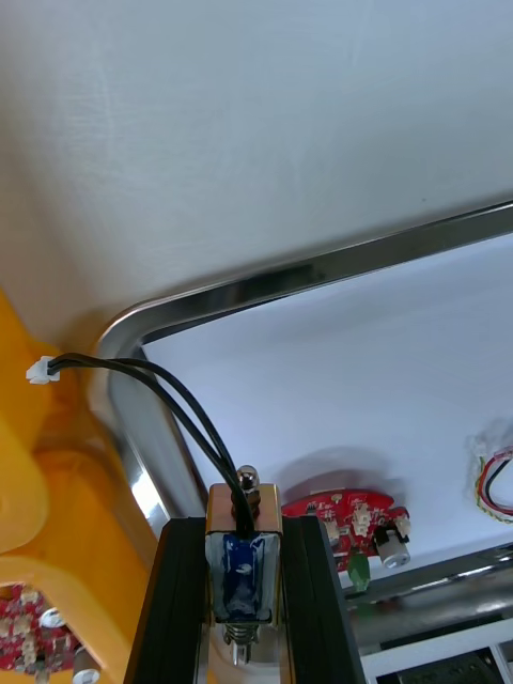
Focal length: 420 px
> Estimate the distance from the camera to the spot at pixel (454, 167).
I'd say 16.9 cm.
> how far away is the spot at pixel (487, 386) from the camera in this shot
It's 21.5 cm away.
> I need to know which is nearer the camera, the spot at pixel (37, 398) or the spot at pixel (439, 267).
The spot at pixel (37, 398) is closest.
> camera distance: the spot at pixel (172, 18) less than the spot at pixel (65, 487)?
Yes.
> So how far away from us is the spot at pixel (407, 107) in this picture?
It's roughly 15.8 cm from the lens.
